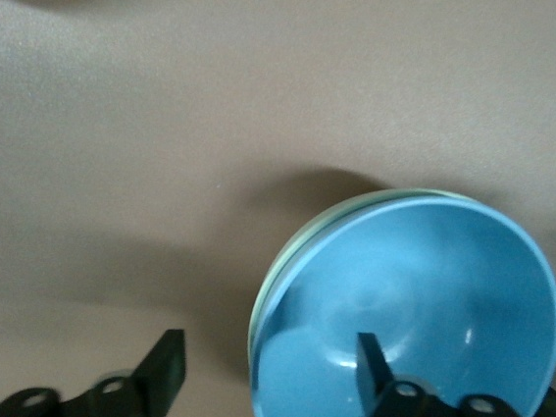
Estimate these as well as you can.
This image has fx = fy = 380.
Input: What horizontal-and-vertical displacement aligns the gripper with the blue bowl located at 438,275? Round it.
Output: Shift it 8 cm right and 3 cm up.
Input: Camera distance of the blue bowl located at 438,275? Round it.
Output: The blue bowl located at 438,275 sits about 19 cm away.
